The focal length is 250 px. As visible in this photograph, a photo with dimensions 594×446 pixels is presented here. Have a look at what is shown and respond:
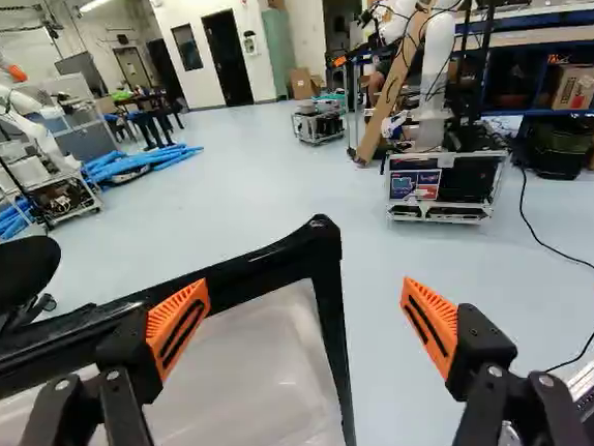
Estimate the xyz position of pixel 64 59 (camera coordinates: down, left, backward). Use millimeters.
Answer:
(-4001, 5681, -6141)

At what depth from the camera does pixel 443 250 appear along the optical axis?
4.115 feet

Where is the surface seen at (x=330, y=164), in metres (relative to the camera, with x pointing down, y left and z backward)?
(-0.598, -0.346, -2.536)

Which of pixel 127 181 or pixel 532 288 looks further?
pixel 127 181

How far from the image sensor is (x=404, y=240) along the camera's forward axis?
4.510 feet

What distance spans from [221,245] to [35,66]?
8.111m

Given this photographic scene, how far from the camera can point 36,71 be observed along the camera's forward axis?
592.8cm

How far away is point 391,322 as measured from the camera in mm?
972

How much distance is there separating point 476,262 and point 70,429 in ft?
4.688

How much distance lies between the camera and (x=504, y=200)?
1.529m

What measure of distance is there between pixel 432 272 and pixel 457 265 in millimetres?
133

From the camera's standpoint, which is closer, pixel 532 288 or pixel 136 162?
pixel 532 288

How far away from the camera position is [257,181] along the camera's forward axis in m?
2.451

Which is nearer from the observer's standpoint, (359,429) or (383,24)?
(359,429)

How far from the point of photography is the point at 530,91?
5.757 ft

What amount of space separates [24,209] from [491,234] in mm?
3792

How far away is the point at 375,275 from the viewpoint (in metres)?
1.198

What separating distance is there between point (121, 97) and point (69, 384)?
670.1cm

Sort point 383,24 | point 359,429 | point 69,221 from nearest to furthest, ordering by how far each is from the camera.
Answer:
point 359,429 → point 383,24 → point 69,221

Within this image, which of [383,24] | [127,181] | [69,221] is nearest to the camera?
[383,24]

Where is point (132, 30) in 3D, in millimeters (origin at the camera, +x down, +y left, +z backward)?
(-5291, 4506, -6956)

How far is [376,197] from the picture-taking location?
183.0 cm

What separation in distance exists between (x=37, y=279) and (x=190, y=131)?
16.216ft
